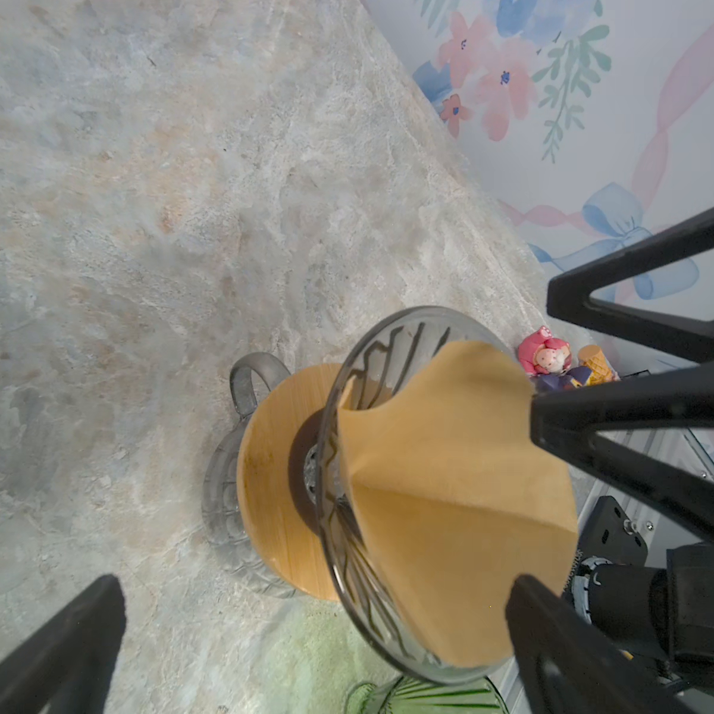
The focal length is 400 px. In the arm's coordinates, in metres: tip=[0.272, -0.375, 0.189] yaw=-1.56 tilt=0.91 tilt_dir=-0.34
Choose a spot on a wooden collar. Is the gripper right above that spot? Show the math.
Wooden collar: at (272, 476)
Going straight down, the gripper lands at: (199, 558)
Error right in the image ≈ 0.010 m
Error up in the image ≈ 0.034 m
Image right, in the arm's axes = (cos(yaw), sin(yaw)) = (cos(-1.56), sin(-1.56)) = (0.011, -1.000)
Image up, in the arm's axes = (-sin(yaw), cos(yaw)) = (1.000, 0.011)
Move = error right × image right + error up × image up = 0.010 × (0.011, -1.000) + 0.034 × (1.000, 0.011) = (0.034, -0.010) m
New position = tip + move = (0.272, -0.375) + (0.034, -0.010) = (0.306, -0.385) m
Distance to move = √(0.034² + (-0.010)²) = 0.035 m
Lined up (within 0.02 m)? 0.035 ≥ 0.02, so no
